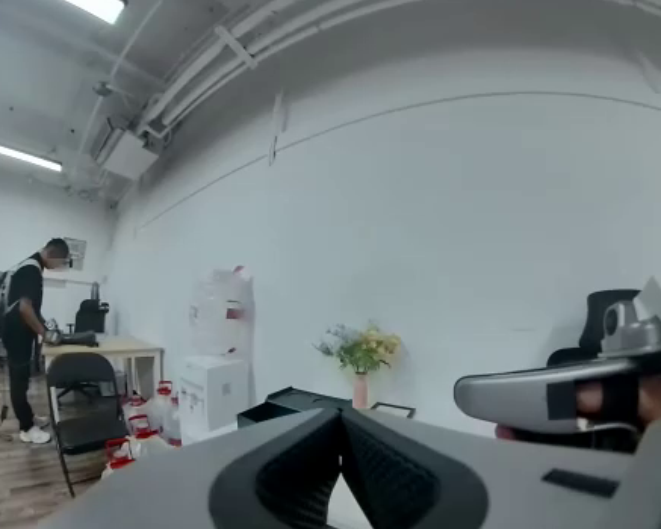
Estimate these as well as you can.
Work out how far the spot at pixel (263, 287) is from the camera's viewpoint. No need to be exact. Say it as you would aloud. one hundred twenty-three centimetres
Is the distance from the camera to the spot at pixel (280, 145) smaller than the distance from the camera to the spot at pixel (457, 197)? no
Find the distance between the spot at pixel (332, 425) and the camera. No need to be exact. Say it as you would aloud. nine centimetres
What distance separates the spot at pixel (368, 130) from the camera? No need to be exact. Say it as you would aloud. one hundred twelve centimetres
